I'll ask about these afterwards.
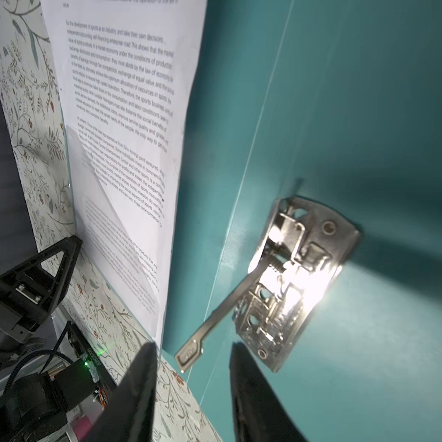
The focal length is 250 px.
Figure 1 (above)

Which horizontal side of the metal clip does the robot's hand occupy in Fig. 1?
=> left
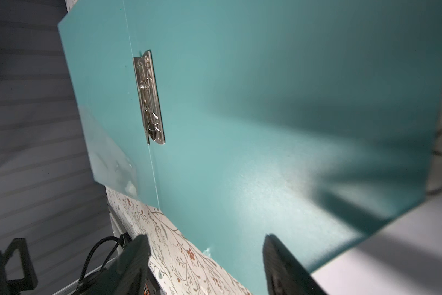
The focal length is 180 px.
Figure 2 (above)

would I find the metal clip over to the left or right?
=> left
